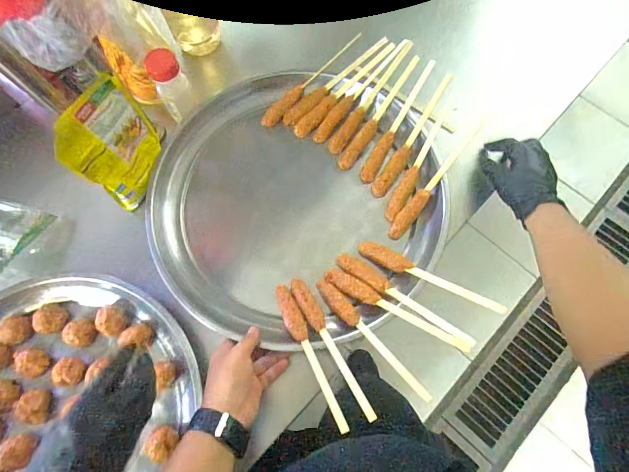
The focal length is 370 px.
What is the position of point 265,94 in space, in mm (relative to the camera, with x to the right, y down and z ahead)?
(-82, -238, 627)

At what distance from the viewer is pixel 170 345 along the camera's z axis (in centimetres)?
51.9

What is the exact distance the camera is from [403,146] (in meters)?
0.587

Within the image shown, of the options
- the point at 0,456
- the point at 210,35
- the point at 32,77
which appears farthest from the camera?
the point at 210,35

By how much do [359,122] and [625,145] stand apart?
1653mm

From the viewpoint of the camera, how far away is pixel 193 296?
20.94 inches

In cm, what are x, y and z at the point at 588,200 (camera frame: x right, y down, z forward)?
(112.6, -14.5, 153.3)

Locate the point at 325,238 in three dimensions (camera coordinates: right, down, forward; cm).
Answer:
(1.8, 0.3, 57.7)

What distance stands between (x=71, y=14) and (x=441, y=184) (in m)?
0.503

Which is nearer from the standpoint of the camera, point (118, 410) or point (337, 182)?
point (118, 410)

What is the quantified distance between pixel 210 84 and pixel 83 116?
0.878 feet

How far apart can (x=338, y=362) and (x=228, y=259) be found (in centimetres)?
22.3

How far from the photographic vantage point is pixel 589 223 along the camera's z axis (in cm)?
154.1

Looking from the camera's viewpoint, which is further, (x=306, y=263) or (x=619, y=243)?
(x=619, y=243)

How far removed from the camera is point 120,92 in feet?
1.677

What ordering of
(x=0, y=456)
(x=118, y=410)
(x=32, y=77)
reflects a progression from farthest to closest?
(x=0, y=456) → (x=32, y=77) → (x=118, y=410)

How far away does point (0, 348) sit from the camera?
0.529 meters

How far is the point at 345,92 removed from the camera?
62.7 cm

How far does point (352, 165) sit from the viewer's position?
0.600 metres

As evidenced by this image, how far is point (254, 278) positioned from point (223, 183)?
161mm

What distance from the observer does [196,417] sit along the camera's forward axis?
400 millimetres

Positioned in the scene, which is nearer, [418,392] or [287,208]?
[418,392]

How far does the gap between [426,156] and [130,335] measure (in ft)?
1.642
